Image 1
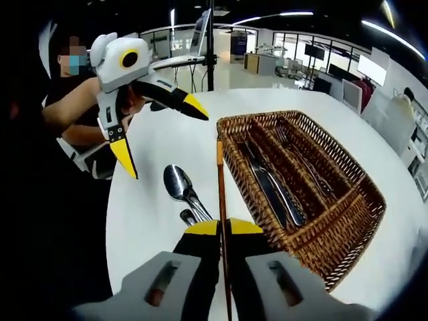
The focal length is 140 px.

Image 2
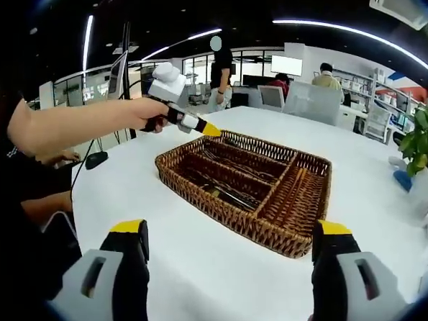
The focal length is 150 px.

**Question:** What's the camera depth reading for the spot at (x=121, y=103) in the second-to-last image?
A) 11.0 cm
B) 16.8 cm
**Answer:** B) 16.8 cm

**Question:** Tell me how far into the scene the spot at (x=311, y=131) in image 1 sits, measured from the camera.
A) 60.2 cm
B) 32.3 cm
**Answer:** B) 32.3 cm

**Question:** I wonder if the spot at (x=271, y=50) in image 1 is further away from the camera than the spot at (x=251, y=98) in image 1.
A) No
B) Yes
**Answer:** B) Yes

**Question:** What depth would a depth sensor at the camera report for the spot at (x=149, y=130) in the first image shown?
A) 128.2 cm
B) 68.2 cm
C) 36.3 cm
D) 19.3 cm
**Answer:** C) 36.3 cm

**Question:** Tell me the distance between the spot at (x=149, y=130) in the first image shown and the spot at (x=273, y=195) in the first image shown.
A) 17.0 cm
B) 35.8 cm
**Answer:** B) 35.8 cm

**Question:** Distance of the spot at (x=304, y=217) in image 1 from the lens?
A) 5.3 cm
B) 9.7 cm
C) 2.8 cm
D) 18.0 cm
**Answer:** D) 18.0 cm

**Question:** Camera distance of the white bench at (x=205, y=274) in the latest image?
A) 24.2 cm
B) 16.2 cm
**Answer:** B) 16.2 cm

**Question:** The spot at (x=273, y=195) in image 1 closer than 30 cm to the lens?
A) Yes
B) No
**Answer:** A) Yes

